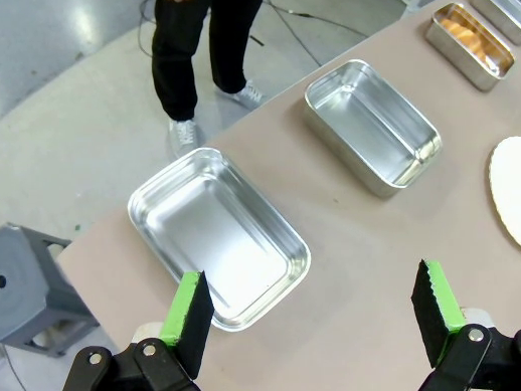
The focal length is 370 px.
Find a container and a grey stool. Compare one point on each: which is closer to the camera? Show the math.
Container: at (205, 221), depth ≈ 42.8 cm
Grey stool: at (26, 309), depth ≈ 70.5 cm
Compare the depths: 42.8 < 70.5
Closer: container
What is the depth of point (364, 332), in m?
0.411
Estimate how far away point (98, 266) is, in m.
0.381
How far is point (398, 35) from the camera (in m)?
0.630
